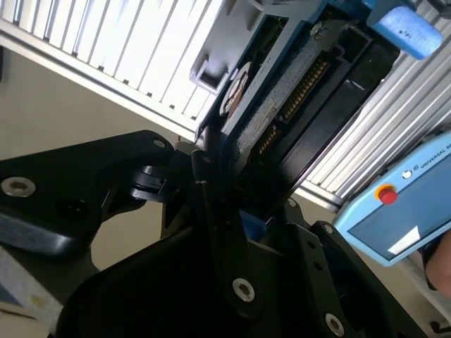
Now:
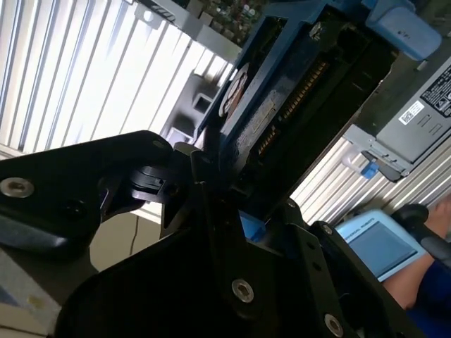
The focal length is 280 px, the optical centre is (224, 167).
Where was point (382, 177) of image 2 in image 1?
out of view
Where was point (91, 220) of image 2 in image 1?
on the gripper
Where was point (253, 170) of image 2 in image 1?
moved
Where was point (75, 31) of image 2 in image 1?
out of view
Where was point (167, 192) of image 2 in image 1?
on the gripper
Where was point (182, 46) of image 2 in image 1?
out of view
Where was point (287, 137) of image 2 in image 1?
moved
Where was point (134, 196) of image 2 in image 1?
on the gripper
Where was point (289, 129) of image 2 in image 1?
moved
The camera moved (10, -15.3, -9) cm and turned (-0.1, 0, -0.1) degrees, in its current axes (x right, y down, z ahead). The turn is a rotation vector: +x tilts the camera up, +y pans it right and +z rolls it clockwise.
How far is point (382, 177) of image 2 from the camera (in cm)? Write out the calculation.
In image 1: out of view, so can't triangulate
Depth ≈ 53.7 cm
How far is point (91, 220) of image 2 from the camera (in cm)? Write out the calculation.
In image 1: it moves with the camera, so can't triangulate
Depth ≈ 6.9 cm
